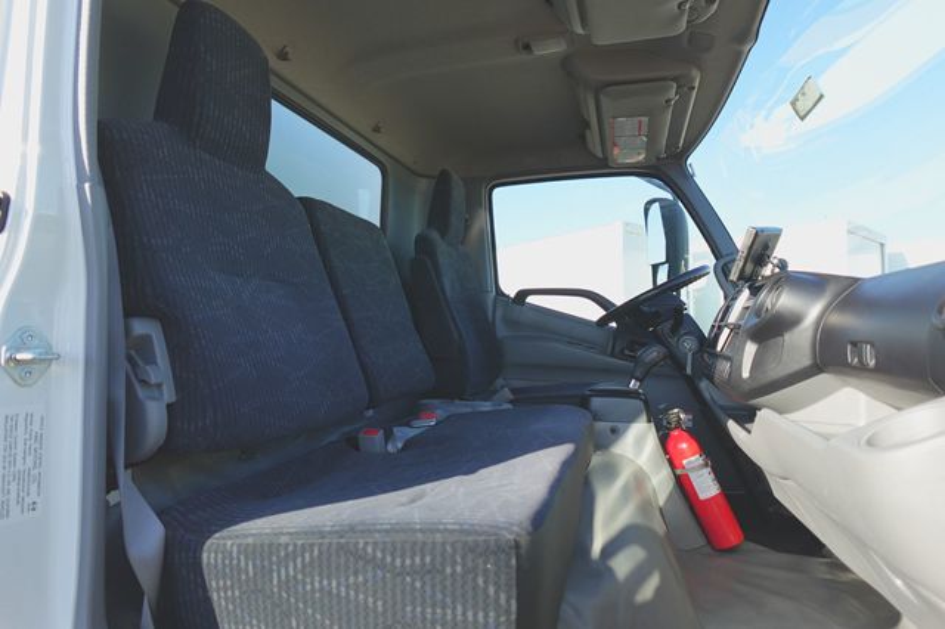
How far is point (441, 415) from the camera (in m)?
1.28
